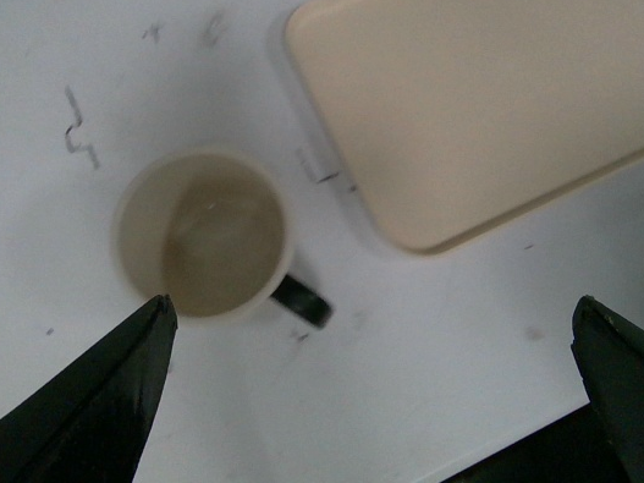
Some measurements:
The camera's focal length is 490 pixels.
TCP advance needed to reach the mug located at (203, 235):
207 mm
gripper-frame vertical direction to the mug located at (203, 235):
down
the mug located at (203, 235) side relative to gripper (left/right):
left
